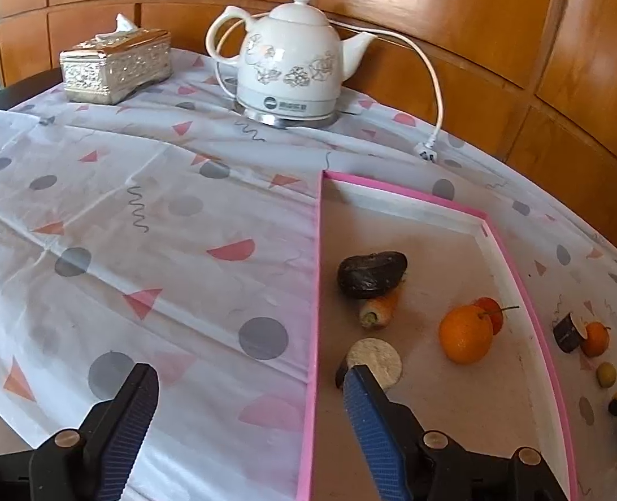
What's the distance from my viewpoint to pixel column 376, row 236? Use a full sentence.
The range from the camera to pixel column 376, row 236 is 30.6 centimeters.
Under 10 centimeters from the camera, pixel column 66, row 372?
no
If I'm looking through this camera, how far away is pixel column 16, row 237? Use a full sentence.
The picture puts pixel column 16, row 237 at a depth of 21.4 centimeters.
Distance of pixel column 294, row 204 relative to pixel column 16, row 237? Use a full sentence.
Pixel column 294, row 204 lies at a distance from pixel column 16, row 237 of about 25.2 centimeters.
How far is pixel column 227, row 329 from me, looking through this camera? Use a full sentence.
Seen from the camera, pixel column 227, row 329 lies at a depth of 20.5 centimeters.
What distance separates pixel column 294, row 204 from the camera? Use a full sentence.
Pixel column 294, row 204 sits 31.9 centimeters from the camera.
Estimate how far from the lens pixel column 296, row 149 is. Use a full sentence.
From the viewpoint of this photo, pixel column 296, row 149 is 37.9 centimeters away.
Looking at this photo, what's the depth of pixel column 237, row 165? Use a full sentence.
The distance between the camera and pixel column 237, row 165 comes out to 34.7 centimeters.
